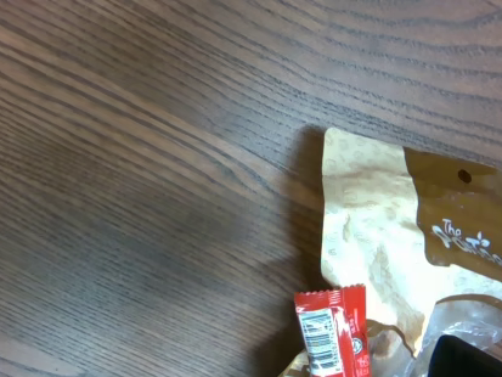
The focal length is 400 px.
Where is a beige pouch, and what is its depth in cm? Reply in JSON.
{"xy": [443, 226], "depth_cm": 18.7}
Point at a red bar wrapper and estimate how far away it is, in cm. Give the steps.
Pixel: (330, 309)
Edge pixels: (310, 366), (368, 361)
Apparent size = sqrt((368 - 310)^2 + (366 - 361)^2) = 58 px
Real size ≈ 2.9 cm
Depth = focal length * real size / apparent size = 400 * 2.9 / 58 = 20.0 cm
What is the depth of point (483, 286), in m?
0.188
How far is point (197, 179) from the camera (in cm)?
21.7
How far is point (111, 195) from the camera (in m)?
0.217
